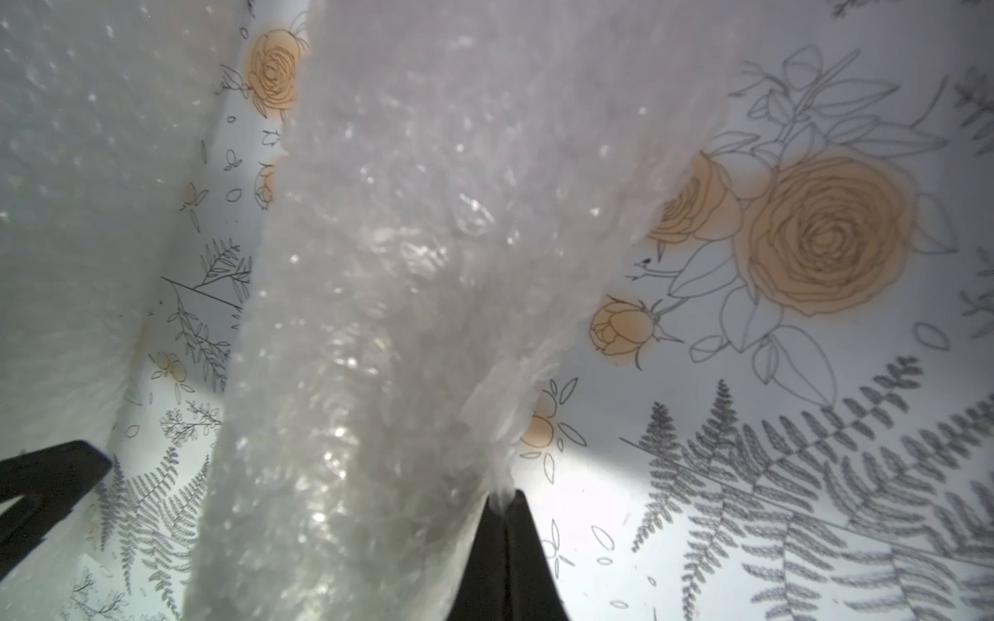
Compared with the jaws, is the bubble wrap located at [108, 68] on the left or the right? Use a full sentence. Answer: With respect to the fingers, the bubble wrap located at [108, 68] is located on the left.
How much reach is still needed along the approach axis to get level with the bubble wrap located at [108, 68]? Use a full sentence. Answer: The remaining forward travel before the fingers are even with the bubble wrap located at [108, 68] is 5.8 cm.
